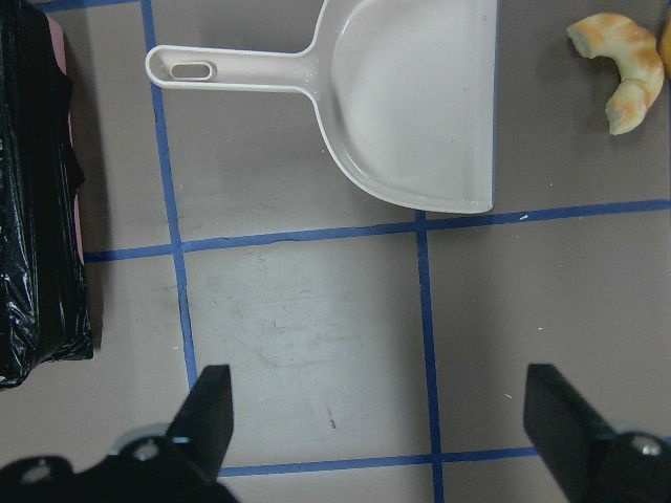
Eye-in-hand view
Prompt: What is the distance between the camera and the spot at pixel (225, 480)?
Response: Around 19.8 inches.

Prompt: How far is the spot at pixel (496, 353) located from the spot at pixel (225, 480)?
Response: I'd say 11.9 inches.

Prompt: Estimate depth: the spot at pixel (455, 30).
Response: Maybe 17.5 inches.

